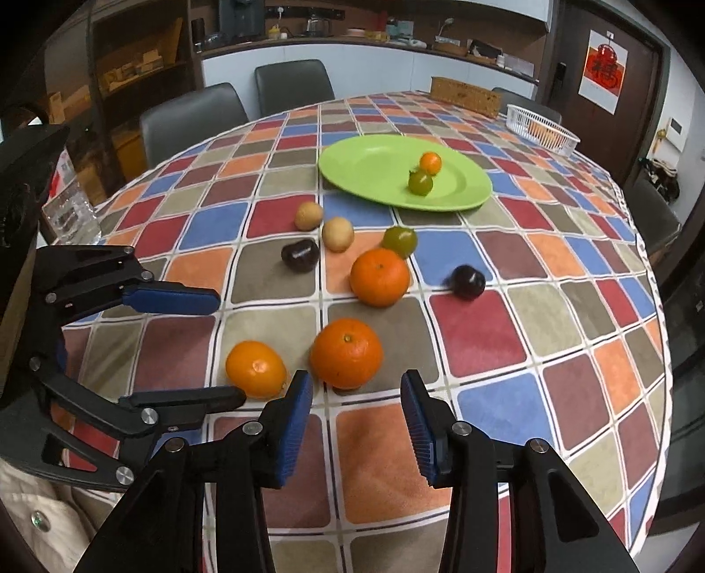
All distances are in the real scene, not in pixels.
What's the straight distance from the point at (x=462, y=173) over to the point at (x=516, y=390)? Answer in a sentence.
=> The distance separating the point at (x=462, y=173) and the point at (x=516, y=390) is roughly 0.286 metres.
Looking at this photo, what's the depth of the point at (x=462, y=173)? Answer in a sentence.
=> Seen from the camera, the point at (x=462, y=173) lies at a depth of 0.316 metres.
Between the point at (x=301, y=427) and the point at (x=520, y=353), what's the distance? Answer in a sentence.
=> The Euclidean distance from the point at (x=301, y=427) to the point at (x=520, y=353) measures 0.164 metres.
